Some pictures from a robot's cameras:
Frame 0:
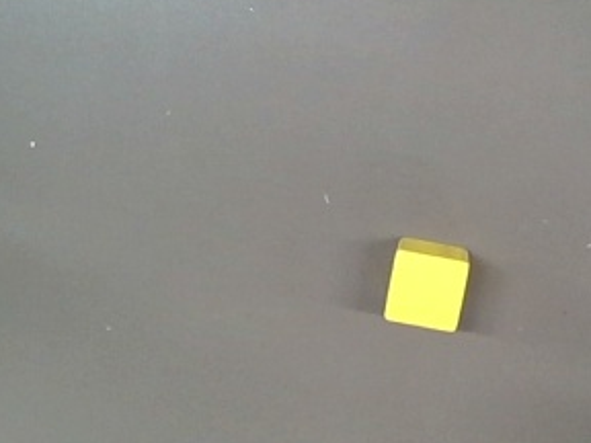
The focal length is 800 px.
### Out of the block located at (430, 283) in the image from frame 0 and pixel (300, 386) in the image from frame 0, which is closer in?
Looks like the block located at (430, 283) in the image from frame 0.

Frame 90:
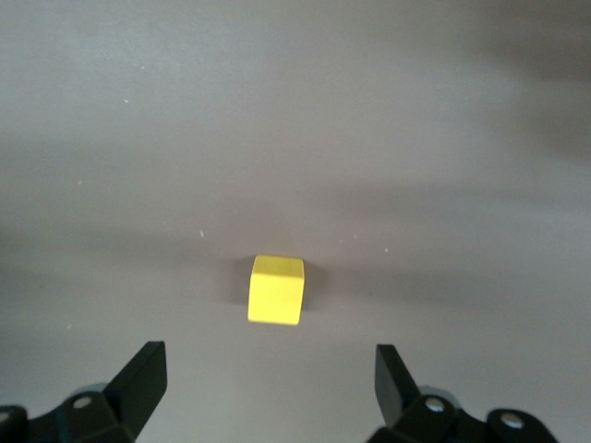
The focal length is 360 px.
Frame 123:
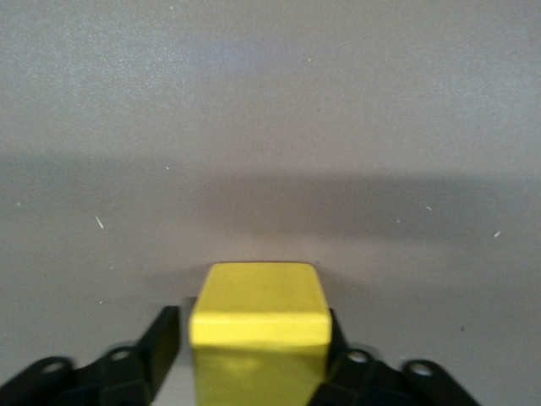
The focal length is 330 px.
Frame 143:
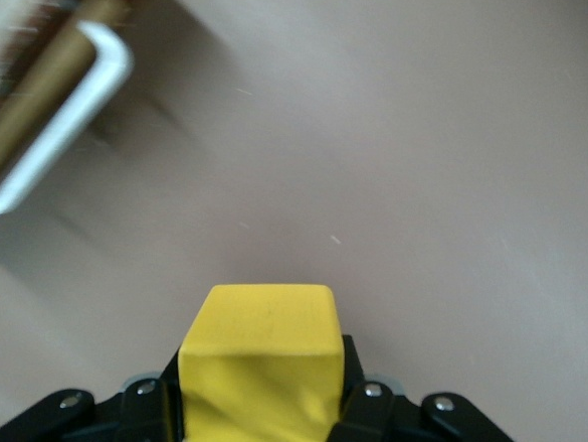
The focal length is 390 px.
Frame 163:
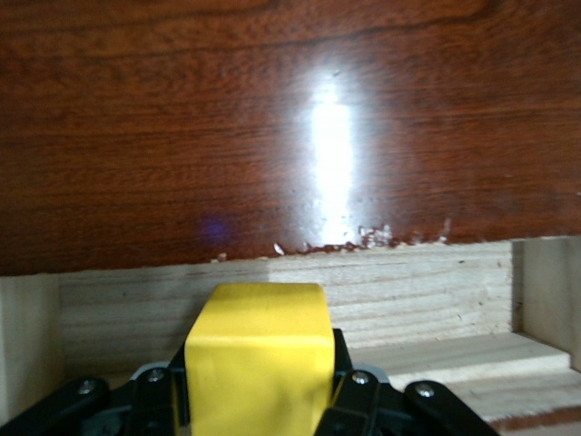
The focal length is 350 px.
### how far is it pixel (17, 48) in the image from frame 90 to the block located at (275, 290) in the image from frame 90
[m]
Approximately 0.321 m.

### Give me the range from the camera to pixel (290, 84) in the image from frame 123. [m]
0.145 m or so.

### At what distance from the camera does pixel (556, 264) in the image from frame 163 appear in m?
The camera is 0.231 m from pixel (556, 264) in the image from frame 163.

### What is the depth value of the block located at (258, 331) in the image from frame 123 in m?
Around 0.115 m.

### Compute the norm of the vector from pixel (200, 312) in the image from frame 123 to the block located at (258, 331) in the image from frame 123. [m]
0.022 m

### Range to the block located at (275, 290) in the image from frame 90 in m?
I'd estimate 0.333 m.

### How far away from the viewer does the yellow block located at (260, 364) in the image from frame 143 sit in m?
It's roughly 0.117 m from the lens.

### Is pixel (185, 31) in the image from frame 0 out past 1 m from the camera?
No.

